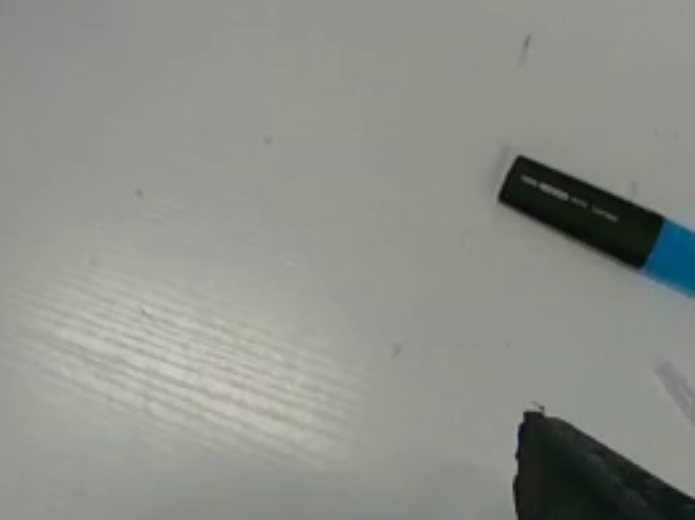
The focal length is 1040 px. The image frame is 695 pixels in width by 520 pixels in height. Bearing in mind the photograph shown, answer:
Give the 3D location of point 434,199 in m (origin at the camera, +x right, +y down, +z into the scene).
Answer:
(0.040, -0.028, 0.495)

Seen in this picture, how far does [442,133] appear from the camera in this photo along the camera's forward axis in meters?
0.50

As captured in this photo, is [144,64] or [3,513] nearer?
[3,513]

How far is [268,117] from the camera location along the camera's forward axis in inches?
19.45

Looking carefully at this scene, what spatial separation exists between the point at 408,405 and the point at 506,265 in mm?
80

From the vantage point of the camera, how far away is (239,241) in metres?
0.48

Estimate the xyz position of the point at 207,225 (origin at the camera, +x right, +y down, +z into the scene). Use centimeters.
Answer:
(-6.6, -1.6, 48.2)

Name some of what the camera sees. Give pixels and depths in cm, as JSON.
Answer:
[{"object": "blue-ended marker", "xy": [611, 225], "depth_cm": 48.6}]

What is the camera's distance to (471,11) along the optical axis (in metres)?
0.51

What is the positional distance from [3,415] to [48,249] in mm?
79

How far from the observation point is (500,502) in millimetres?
472

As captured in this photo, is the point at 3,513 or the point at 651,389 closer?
the point at 3,513

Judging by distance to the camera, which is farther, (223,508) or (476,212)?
(476,212)

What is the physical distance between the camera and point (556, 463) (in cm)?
12.8

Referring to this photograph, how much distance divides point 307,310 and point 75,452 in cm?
12.4

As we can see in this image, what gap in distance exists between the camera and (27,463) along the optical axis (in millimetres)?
454

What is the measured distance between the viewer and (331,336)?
18.83 inches

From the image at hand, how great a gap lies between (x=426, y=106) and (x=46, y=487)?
0.25 meters
